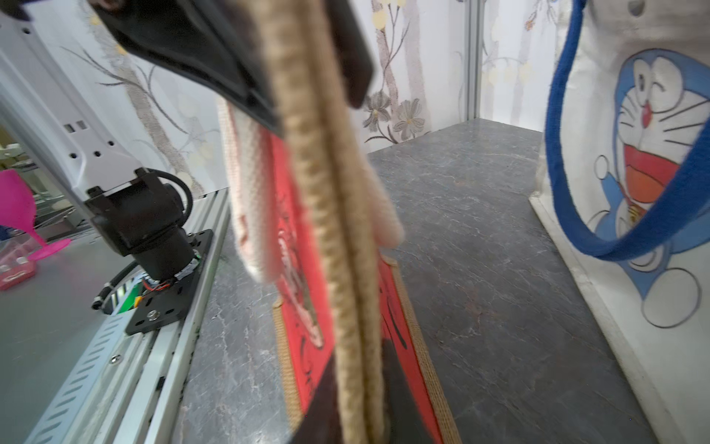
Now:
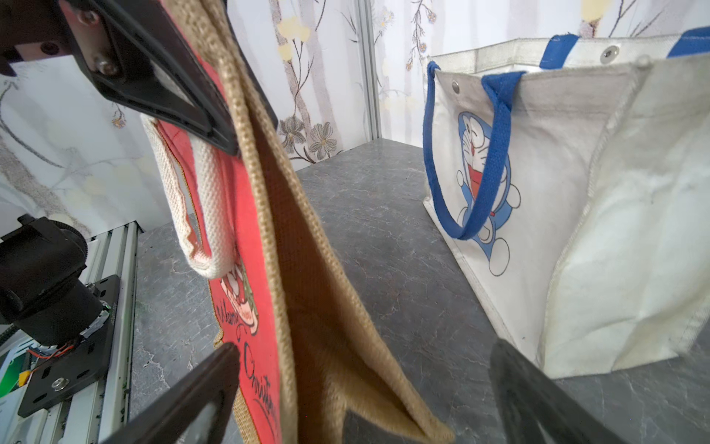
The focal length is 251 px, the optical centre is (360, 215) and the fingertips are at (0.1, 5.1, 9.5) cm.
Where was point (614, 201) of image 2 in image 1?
out of view
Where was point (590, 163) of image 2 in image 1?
out of view
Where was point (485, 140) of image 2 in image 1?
[684, 97]
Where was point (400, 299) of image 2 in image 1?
[482, 321]
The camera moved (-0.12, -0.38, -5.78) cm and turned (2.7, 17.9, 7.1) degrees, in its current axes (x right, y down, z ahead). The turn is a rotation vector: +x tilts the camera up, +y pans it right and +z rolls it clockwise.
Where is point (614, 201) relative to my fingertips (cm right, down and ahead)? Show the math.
Match in image 1: out of view, so can't triangulate
Depth ≈ 15.6 cm
Right of the camera = (x − centre x) × depth / focal length = (614 − 360) × 15.6 / 251 = 15.8 cm
Down from the camera = (y − centre y) × depth / focal length = (201 − 215) × 15.6 / 251 = -0.9 cm
From the fingertips = (right, down, depth) − fingertips = (15.8, -0.9, 15.6) − (0.1, 5.1, 9.5) = (15.7, -6.0, 6.1) cm
Between the fingers? no
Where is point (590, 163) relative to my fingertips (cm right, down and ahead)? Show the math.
Match in image 1: out of view, so can't triangulate
Depth ≈ 14.5 cm
Right of the camera ≈ 13.3 cm
Down from the camera ≈ -2.8 cm
From the fingertips = (right, down, depth) − fingertips = (13.3, -2.8, 14.5) − (0.1, 5.1, 9.5) = (13.2, -7.9, 5.0) cm
Between the fingers? no
